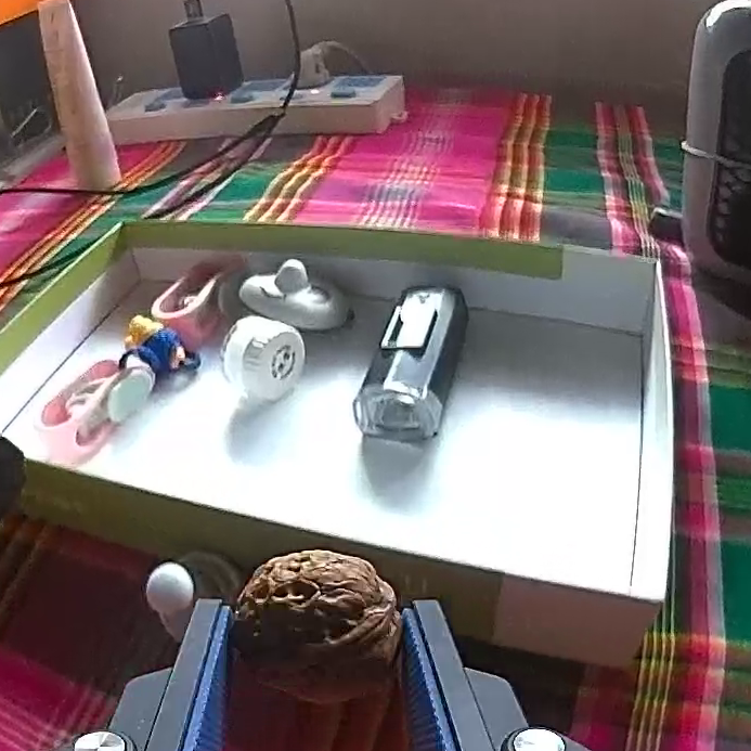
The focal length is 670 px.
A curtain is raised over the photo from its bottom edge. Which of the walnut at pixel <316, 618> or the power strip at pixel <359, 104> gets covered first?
the walnut
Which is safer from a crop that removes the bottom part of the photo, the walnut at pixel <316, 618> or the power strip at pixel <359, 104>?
the power strip
